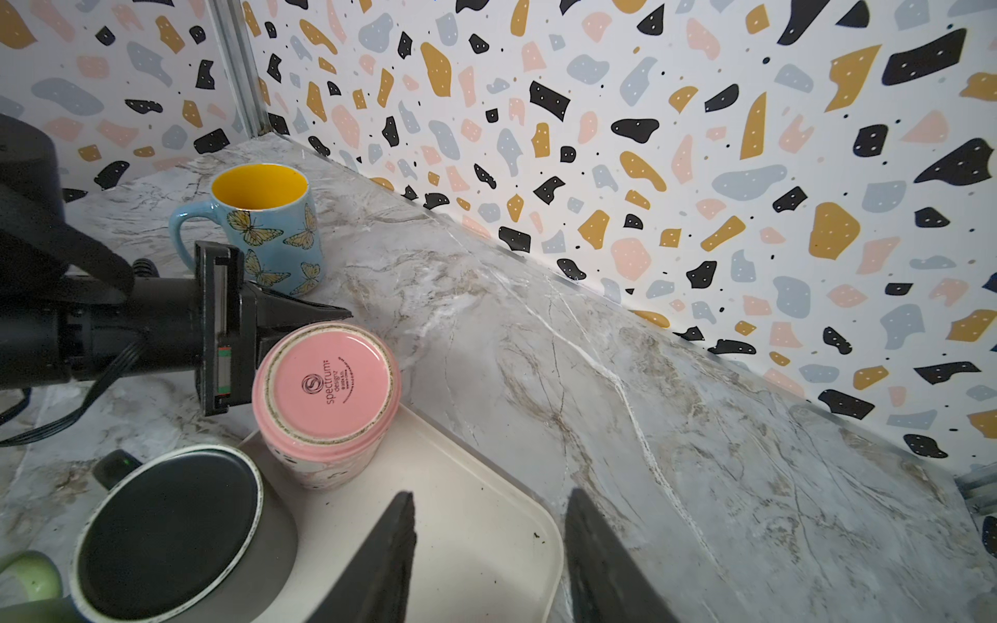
**Scanning the photo from top to bottom, do you reach the black mug at (x=167, y=533) before the pink mug at (x=328, y=398)?**
No.

**To get the pink mug at (x=328, y=398) sliding away from the black mug at (x=167, y=533), which side of it do I hit, right or left, camera view?**
Left.

**Suppose a gust pushed the pink mug at (x=328, y=398) leftward in the camera's view. Would that bring it nearer to the black mug at (x=167, y=533) side to side?**
Yes.

**Should the operator aim the camera further left or right to frame the blue butterfly mug at (x=270, y=231) in the middle?**
Left.

